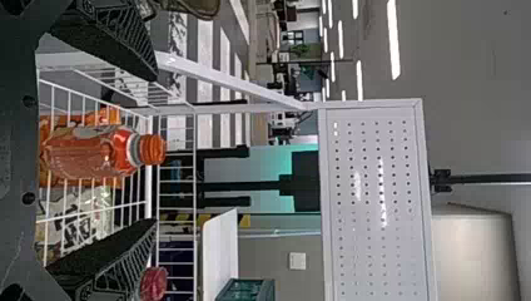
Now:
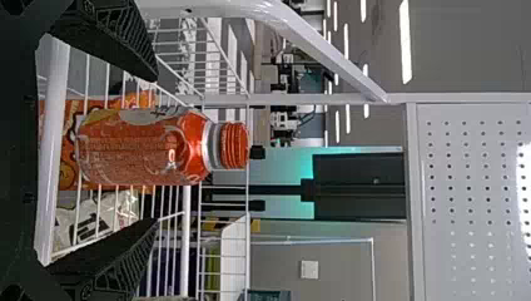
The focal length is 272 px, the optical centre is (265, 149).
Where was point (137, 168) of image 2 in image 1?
[84, 166]
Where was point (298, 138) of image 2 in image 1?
[297, 135]
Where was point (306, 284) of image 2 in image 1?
[294, 274]
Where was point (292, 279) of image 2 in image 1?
[281, 269]
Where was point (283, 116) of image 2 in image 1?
[281, 114]
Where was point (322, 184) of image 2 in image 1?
[298, 179]
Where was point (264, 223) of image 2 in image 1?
[254, 218]
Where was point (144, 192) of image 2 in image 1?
[115, 187]
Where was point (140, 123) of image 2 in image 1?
[85, 137]
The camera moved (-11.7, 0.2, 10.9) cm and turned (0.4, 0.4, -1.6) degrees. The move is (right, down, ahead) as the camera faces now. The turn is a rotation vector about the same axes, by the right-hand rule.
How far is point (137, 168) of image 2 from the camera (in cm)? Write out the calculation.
In image 1: (84, 166)
Lens distortion: small
Corrected for the turn = (84, 166) rotated by (-0.4, -0.4, 1.6) degrees = (81, 163)
Shift in x = 81 − 137 = -56 px
Pixels from centre = 81 − 265 = -184 px
Depth = (focal length × move right − pixels from centre × move ahead) ÷ shift = (272 × (-11.7) − (-184) × 10.9) ÷ (-56) = (-3182.4 − (-2005.6)) ÷ (-56) = -1176.8 ÷ (-56) = 21.0 cm
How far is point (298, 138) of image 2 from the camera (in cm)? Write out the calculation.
In image 1: (297, 135)
Lens distortion: small
Corrected for the turn = (297, 135) rotated by (-0.4, -0.4, 1.6) degrees = (295, 138)
Shift in x = 295 − 298 = -3 px, too small to triangulate
Depth ≈ 850.2 cm
